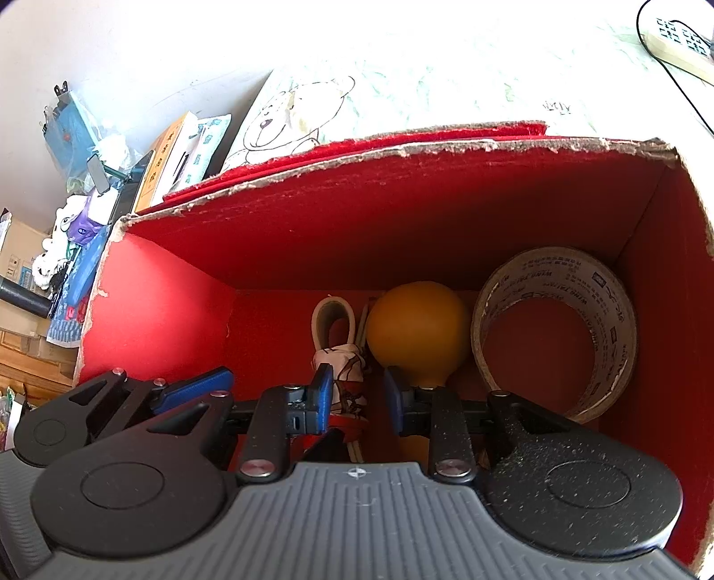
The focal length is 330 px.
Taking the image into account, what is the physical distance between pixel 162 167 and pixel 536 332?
49.0 cm

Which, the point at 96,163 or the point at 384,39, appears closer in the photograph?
the point at 384,39

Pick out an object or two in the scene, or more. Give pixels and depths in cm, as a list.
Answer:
- orange gourd (420, 330): 15.5 cm
- red-and-white patterned cloth (344, 357): 17.2 cm
- red cardboard box (402, 214): 13.7 cm
- bear-print cloth (304, 116): 35.0 cm

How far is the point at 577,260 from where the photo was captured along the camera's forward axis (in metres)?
0.133

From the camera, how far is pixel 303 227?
0.159 meters

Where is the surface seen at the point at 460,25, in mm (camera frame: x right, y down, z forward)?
(135, -354, 327)

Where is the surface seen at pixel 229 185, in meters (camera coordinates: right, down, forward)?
(-0.058, -0.046, 0.136)

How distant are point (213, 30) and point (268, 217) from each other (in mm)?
484

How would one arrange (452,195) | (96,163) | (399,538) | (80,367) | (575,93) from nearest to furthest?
(399,538), (452,195), (80,367), (575,93), (96,163)

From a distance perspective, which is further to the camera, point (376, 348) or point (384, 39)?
point (384, 39)

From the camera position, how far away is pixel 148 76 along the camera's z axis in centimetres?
44.7

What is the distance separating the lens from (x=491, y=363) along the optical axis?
183 mm

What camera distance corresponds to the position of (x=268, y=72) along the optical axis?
1.535 ft

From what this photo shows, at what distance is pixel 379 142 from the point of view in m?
0.107

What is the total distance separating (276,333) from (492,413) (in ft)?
0.649

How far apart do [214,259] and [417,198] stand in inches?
6.07

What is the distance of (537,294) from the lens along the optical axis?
0.590ft

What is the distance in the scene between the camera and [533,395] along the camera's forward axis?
0.545 feet
